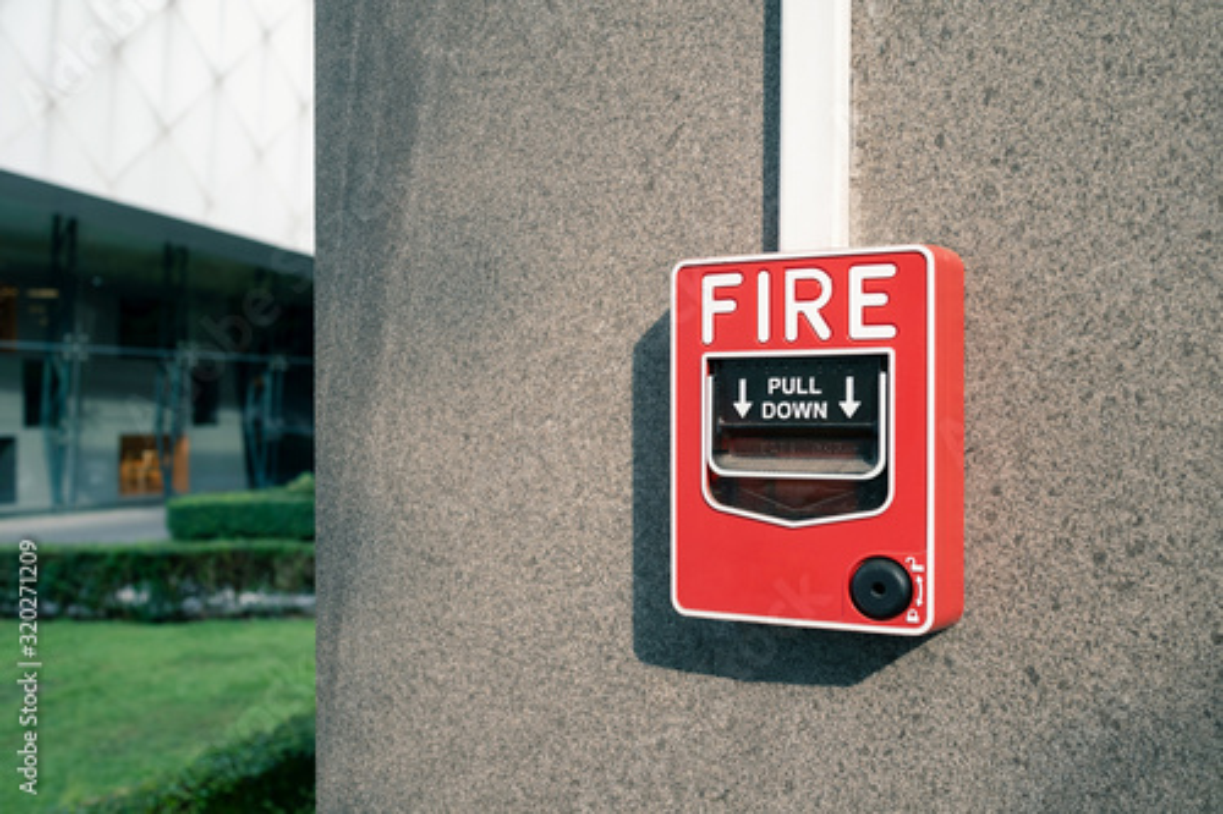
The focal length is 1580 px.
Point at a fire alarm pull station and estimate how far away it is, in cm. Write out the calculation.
Pixel: (818, 438)
Endpoints: (818, 257), (823, 624)
Span in pixels = sqrt((823 - 818)^2 + (624 - 257)^2) = 367 px
Actual span ≈ 12.5 cm
Distance = focal length * actual span / span in pixels = 1580 * 12.5 / 367 = 53.8 cm
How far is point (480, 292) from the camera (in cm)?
65.7
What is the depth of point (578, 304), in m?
0.632
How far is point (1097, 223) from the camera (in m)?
0.532
